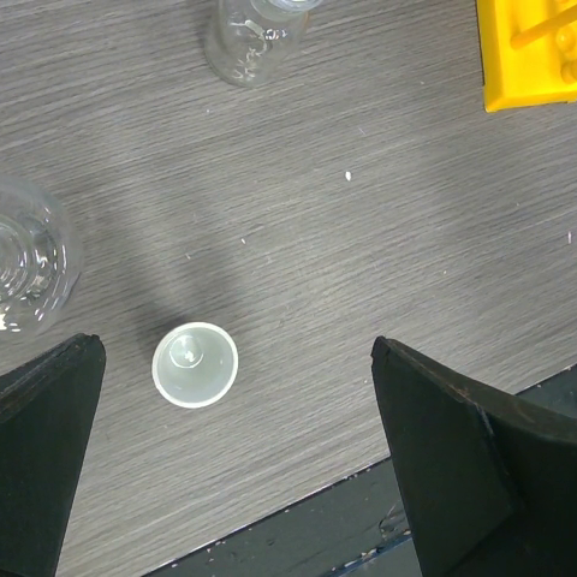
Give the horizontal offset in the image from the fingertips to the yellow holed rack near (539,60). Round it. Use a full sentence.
For the fingers to line up with the yellow holed rack near (539,60), the hand should shift 0.20 meters to the right.
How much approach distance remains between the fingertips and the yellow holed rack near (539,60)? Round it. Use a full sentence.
The gripper's remaining advance to be level with the yellow holed rack near (539,60) is 0.23 meters.
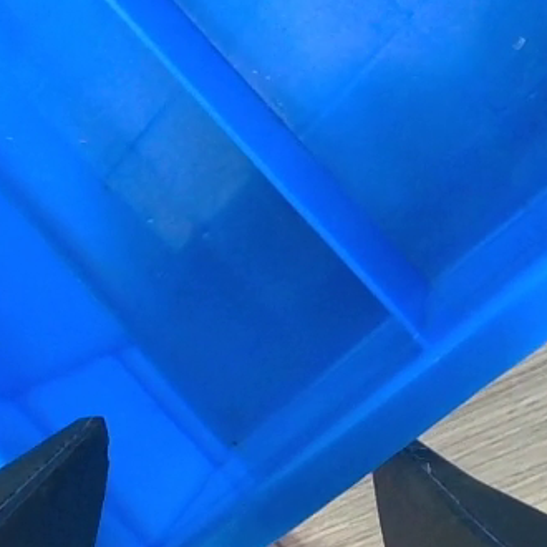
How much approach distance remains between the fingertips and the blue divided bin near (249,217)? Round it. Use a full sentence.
The gripper's remaining advance to be level with the blue divided bin near (249,217) is 0.08 meters.
